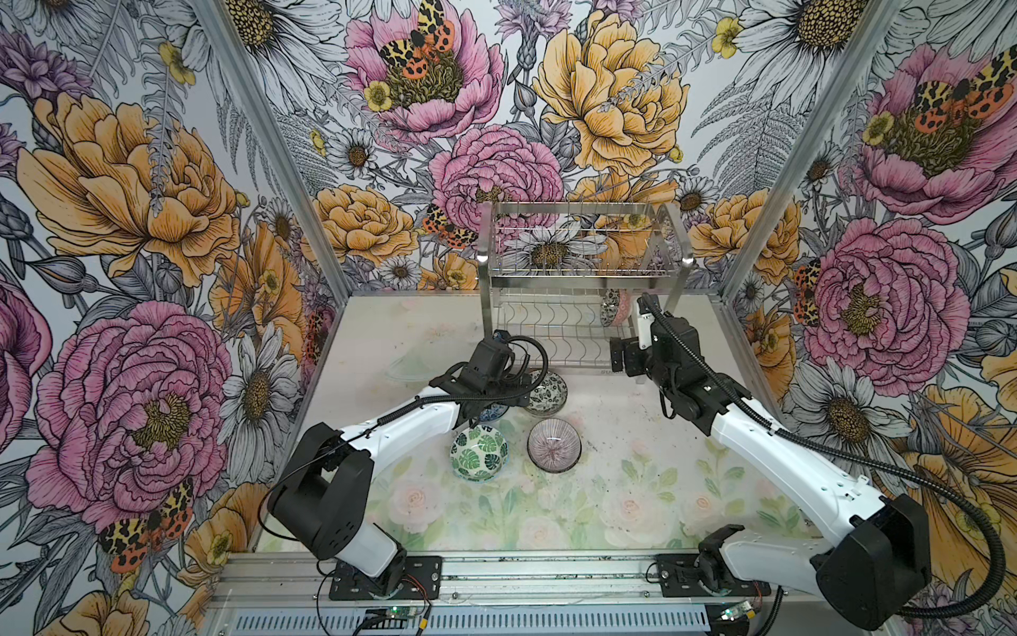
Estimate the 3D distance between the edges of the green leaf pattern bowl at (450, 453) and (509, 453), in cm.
12.5
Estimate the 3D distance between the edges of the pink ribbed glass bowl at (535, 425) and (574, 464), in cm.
11.6
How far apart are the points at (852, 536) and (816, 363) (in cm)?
64.1
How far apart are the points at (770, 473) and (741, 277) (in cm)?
85.9
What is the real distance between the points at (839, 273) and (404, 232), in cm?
102.9
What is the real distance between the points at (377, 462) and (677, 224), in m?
0.680
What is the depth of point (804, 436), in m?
0.959
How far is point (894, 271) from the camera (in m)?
0.731
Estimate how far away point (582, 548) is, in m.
0.794
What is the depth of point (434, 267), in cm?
119.5
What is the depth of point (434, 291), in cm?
126.4
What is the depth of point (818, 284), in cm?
91.2
